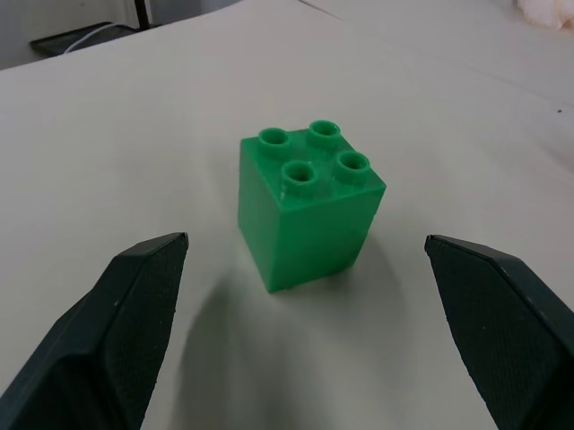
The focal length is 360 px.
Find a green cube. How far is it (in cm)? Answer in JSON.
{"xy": [308, 207], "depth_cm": 9.1}
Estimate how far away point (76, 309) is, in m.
0.062
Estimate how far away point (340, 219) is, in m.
0.100
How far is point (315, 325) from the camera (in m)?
0.107
